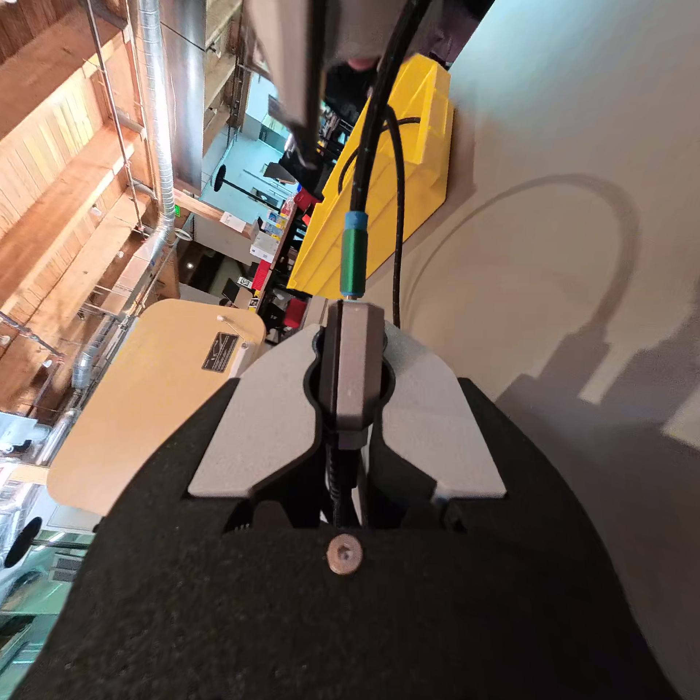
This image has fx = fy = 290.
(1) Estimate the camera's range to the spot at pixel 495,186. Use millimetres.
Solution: 249 mm
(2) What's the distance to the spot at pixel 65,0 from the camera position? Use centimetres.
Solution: 290.2 cm
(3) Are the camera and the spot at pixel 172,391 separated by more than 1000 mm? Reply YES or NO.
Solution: NO
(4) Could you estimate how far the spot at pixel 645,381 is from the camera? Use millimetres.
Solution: 115 mm
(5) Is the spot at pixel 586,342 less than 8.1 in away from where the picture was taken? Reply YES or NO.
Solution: YES
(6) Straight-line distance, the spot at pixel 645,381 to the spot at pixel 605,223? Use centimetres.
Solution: 8.8 cm
